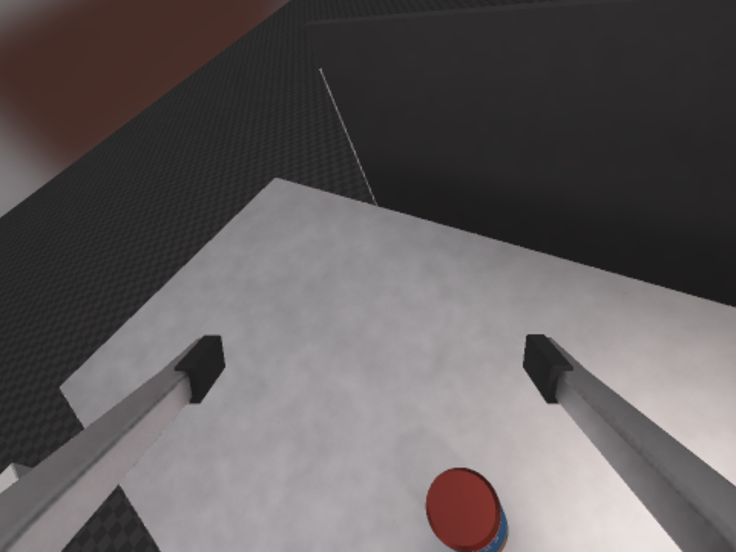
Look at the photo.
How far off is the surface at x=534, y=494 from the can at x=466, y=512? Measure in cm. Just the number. 14.1
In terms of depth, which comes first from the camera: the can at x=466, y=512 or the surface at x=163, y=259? can at x=466, y=512
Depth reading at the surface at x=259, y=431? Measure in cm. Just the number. 59.6
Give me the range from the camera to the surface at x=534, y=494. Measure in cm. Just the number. 43.9
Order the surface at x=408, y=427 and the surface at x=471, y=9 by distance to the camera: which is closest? surface at x=408, y=427
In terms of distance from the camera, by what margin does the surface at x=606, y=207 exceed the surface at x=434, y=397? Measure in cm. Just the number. 29.7
